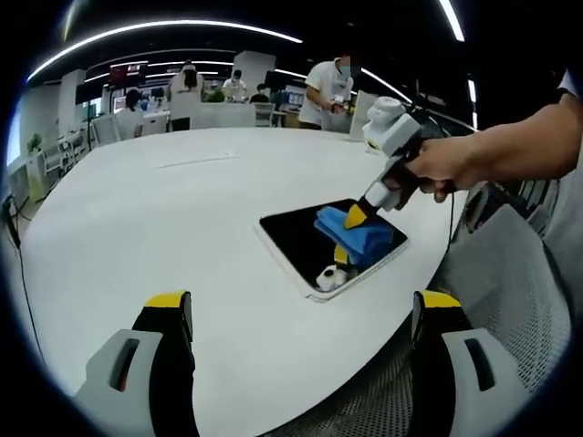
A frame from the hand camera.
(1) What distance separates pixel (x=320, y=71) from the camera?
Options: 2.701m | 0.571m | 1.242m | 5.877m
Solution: 1.242m
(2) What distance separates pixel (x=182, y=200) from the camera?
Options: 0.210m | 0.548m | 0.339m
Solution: 0.339m
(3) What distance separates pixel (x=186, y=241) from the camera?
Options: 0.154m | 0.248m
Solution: 0.248m
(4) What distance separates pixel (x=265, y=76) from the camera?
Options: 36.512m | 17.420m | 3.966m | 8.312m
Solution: 3.966m
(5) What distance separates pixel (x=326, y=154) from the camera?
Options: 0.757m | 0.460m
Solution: 0.757m
